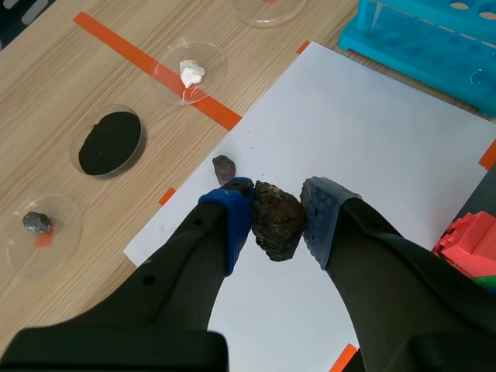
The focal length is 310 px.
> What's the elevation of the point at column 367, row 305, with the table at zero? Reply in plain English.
It's 15.2 centimeters up.
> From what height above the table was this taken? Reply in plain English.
It's 26.5 centimeters up.
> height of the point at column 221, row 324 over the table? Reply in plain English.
It's 0.0 centimeters up.
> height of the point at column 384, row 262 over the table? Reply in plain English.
Its height is 16.6 centimeters.
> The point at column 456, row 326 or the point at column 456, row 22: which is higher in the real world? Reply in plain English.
The point at column 456, row 326 is higher.
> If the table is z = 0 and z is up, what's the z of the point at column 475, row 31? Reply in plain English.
It's 6.7 centimeters up.
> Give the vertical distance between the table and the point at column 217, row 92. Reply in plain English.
Its height is 0.0 centimeters.
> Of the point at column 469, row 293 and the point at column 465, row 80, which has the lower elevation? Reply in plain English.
The point at column 465, row 80 is lower.
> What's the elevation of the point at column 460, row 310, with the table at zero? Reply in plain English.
It's 18.6 centimeters up.
